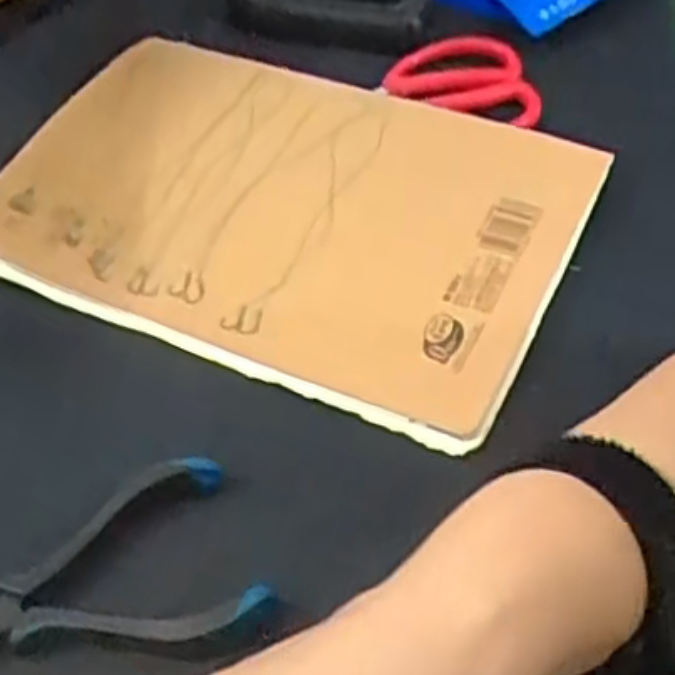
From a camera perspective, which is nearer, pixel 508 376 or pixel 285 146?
pixel 508 376

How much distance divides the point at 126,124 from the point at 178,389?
0.161m

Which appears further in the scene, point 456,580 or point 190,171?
point 190,171

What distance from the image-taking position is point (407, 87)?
53.1 centimetres

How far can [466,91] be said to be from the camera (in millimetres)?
531

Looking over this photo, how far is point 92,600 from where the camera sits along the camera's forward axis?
1.065ft

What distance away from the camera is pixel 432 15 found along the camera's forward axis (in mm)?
579

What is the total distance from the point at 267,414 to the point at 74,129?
0.190 metres

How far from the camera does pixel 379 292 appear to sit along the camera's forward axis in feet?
1.395

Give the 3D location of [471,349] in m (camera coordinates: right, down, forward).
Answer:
(0.054, 0.005, 0.401)

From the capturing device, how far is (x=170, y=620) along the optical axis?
12.60 inches

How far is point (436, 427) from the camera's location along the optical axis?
380mm

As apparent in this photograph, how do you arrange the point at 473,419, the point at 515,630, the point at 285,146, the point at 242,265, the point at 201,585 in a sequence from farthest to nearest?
the point at 285,146 > the point at 242,265 > the point at 473,419 > the point at 201,585 > the point at 515,630

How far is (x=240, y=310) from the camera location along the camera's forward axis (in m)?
0.419

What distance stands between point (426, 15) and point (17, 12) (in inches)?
8.94

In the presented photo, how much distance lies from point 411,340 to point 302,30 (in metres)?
0.270

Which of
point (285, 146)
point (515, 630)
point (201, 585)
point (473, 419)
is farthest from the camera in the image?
point (285, 146)

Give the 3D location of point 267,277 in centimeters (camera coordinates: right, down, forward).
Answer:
(-3.1, -2.6, 43.0)

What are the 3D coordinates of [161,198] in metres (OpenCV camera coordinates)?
(-0.082, -0.065, 0.460)

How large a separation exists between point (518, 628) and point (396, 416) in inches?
6.81

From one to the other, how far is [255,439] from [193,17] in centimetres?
32.7

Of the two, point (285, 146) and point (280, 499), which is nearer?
point (280, 499)

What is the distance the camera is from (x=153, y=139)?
48.5 cm
